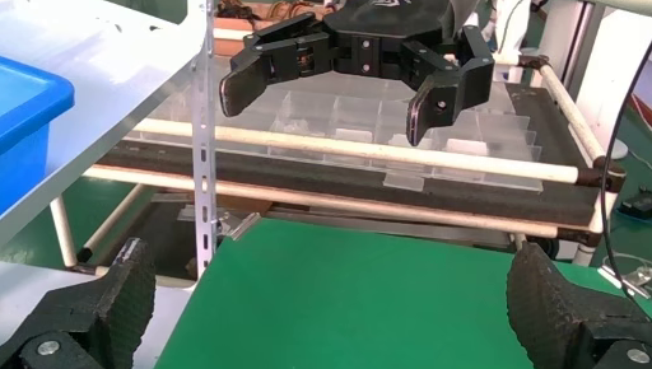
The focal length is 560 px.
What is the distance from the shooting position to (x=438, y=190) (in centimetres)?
101.7

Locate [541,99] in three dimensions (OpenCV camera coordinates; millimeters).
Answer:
(518, -201, 1372)

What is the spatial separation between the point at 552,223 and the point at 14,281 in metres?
0.901

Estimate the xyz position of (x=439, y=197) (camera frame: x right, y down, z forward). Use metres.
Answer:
(0.203, 0.026, 1.003)

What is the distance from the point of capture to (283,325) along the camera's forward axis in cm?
65.2

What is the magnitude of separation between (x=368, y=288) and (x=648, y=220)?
7.529 feet

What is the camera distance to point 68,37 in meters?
0.582

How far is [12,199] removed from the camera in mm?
334

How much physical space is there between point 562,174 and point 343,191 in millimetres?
369

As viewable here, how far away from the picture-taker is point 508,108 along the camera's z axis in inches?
51.83

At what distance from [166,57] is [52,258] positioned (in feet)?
4.785

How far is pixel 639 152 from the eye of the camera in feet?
10.389

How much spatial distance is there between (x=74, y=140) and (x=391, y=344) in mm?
414

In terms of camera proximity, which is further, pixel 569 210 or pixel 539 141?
pixel 539 141

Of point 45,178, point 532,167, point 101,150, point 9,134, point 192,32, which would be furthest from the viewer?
point 532,167

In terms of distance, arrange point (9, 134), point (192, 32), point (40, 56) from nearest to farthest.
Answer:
point (9, 134) → point (40, 56) → point (192, 32)

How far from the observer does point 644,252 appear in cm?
232.7

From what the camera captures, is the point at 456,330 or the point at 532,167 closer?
the point at 456,330

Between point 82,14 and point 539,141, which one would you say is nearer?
point 82,14

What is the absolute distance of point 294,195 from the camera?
1.018 meters

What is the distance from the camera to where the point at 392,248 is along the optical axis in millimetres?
809

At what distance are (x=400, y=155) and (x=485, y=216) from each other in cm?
19.3

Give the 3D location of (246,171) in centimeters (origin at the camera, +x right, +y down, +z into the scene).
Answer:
(-15.2, -2.4, 105.5)
